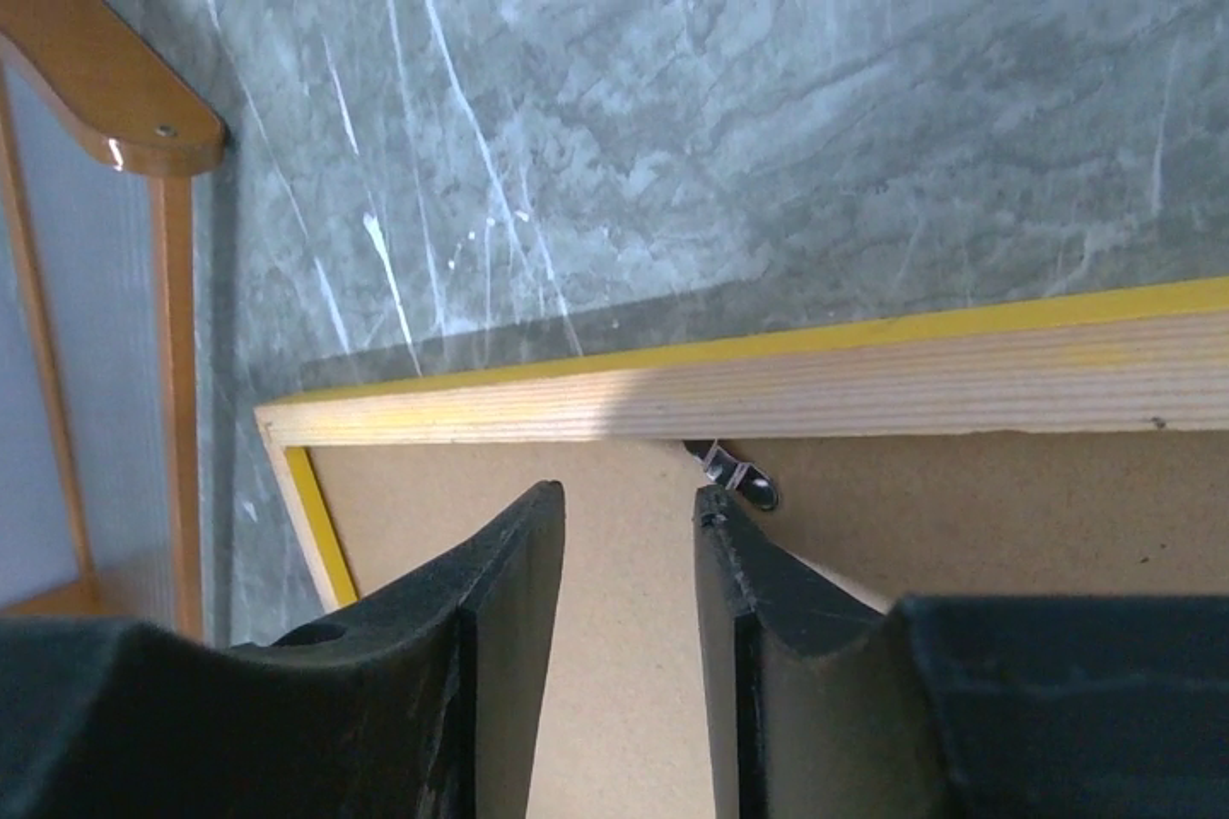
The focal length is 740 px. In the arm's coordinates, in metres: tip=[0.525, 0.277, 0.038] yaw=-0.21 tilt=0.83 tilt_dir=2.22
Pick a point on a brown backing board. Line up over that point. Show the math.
Brown backing board: pixel (1144, 511)
Going straight down, the gripper lands at: (682, 470)
Error right in the image ≈ 0.083 m
Error up in the image ≈ 0.018 m (measured in the arm's xy plane; from this camera angle, the point appears below the landing spot)
Image right, in the arm's axes = (cos(yaw), sin(yaw)) = (cos(-0.21), sin(-0.21)) = (0.978, -0.208)
Image up, in the arm's axes = (-sin(yaw), cos(yaw)) = (0.208, 0.978)
Move = error right × image right + error up × image up = 0.083 × (0.978, -0.208) + 0.018 × (0.208, 0.978) = (0.085, 0.000) m
Target = tip + move = (0.525, 0.277) + (0.085, 0.000) = (0.610, 0.277) m
Length of the move = √(0.085² + 0.000²) = 0.085 m
Lined up before the move (within 0.02 m)? 0.085 ≥ 0.02, so no
